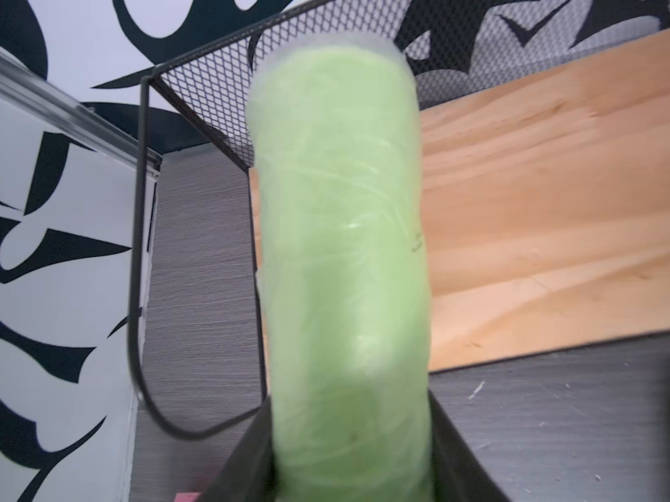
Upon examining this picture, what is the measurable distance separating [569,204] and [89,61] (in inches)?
18.89

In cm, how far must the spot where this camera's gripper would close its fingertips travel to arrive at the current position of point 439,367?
7.8

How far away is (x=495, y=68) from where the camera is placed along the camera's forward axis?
13.94 inches

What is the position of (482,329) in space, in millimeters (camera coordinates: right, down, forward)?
(80, 39, 150)

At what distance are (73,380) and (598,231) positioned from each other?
581 millimetres

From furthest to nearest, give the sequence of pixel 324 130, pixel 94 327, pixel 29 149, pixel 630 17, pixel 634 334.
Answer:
1. pixel 94 327
2. pixel 29 149
3. pixel 630 17
4. pixel 634 334
5. pixel 324 130

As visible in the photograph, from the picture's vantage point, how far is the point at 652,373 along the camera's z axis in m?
0.251

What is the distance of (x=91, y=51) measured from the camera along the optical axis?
0.315 meters

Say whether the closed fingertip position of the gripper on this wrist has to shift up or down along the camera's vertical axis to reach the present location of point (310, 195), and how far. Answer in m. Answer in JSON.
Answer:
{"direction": "up", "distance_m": 0.059}

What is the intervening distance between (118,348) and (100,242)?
6.17 inches

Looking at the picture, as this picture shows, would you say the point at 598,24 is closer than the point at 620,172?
No

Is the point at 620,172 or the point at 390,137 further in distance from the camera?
the point at 620,172

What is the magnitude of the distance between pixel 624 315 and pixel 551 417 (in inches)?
7.44

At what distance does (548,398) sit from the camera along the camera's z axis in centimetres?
26.9

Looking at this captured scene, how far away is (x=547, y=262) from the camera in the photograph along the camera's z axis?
0.483 ft

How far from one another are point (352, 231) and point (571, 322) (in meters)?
0.145

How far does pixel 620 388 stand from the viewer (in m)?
0.255

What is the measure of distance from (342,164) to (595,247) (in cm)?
15.7

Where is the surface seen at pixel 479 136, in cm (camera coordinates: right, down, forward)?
(9.1, -6.7, 17.0)

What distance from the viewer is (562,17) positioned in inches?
11.96

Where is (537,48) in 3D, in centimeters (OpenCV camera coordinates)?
(25.3, -23.8, 33.3)

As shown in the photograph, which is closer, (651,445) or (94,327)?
(651,445)

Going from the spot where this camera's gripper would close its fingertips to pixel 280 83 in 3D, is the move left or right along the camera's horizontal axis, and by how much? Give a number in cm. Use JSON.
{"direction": "left", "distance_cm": 1.7}

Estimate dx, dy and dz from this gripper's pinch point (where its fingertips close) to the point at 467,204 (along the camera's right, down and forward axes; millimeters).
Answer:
(75, -73, 67)

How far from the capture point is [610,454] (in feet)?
0.815

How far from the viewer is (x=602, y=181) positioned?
147 millimetres

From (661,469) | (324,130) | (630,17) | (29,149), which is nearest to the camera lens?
(324,130)
